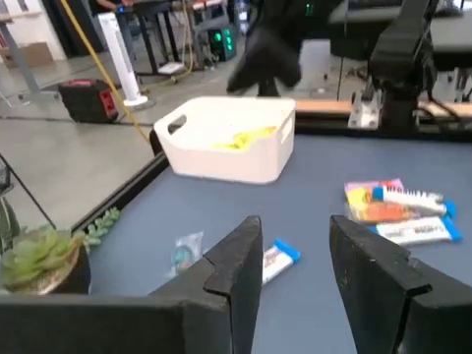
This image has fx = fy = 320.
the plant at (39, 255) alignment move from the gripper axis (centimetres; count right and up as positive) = [-20.4, -9.5]
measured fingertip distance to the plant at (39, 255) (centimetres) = 26.1
